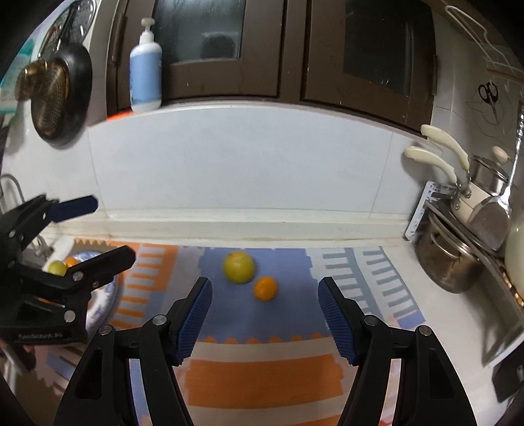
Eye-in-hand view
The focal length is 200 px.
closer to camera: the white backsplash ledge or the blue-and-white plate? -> The blue-and-white plate.
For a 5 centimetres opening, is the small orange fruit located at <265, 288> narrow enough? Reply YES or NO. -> YES.
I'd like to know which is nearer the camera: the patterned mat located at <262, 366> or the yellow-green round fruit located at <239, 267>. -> The patterned mat.
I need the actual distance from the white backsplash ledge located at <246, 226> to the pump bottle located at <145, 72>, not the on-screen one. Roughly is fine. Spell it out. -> Thirty-four centimetres.
